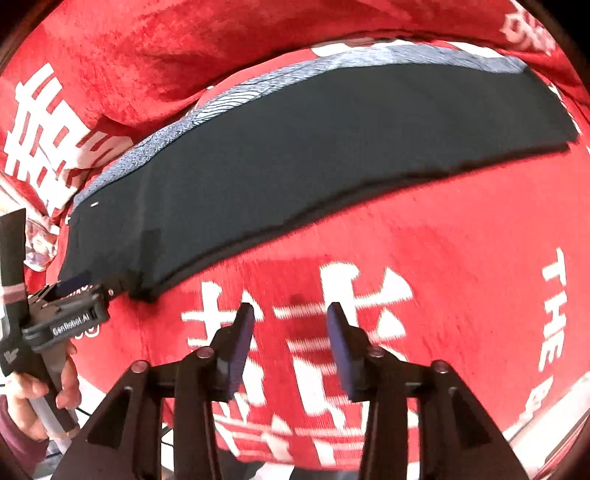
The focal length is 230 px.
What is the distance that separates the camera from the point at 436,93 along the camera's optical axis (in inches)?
5.31

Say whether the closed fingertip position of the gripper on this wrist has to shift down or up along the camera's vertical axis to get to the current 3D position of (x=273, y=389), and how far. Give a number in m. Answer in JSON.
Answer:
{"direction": "down", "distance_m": 0.075}

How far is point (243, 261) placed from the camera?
175 mm

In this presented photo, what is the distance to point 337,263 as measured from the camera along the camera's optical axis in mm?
152

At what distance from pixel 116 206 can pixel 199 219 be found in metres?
0.194

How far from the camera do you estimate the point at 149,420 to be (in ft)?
0.154

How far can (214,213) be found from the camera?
0.599 feet

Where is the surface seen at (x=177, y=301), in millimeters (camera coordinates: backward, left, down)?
(-200, 110, 49)

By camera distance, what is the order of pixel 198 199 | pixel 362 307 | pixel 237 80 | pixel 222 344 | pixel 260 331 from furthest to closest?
pixel 237 80 > pixel 198 199 > pixel 260 331 > pixel 362 307 > pixel 222 344

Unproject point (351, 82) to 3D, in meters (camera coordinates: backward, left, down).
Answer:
(-0.161, -0.056, -0.154)

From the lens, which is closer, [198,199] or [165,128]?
[198,199]

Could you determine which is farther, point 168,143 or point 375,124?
point 168,143

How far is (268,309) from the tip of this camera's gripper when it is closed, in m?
0.040

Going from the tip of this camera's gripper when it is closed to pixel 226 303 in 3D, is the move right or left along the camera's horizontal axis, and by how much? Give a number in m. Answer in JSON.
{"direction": "left", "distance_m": 0.053}

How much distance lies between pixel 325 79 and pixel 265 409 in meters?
0.303

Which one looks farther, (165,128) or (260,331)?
(165,128)

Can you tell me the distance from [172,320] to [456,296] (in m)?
0.248

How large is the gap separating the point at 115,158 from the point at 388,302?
0.484 metres

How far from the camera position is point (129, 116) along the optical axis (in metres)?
0.227

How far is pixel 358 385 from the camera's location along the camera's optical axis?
0.203 feet

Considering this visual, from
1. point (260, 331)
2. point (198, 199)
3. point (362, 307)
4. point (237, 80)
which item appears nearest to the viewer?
point (362, 307)

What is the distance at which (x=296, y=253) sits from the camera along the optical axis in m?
0.162

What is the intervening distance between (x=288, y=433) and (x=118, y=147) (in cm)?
49.4

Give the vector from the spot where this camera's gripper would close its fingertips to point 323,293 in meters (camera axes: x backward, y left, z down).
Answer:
(-0.023, -0.022, -0.007)

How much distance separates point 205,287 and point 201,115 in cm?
18.5

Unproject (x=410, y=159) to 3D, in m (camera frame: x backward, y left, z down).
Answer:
(-0.136, -0.086, -0.065)

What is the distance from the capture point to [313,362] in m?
0.150
